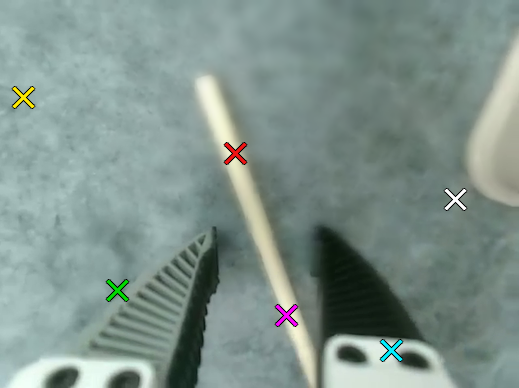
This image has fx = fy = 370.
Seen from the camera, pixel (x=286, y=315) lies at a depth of 12.3 cm.
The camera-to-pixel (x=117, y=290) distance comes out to 11.9 cm.
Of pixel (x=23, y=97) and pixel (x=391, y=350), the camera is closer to pixel (x=391, y=350).
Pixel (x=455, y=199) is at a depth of 12.0 cm.
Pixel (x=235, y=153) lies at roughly 11.2 cm from the camera.
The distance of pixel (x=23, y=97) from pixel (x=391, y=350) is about 11.8 cm.
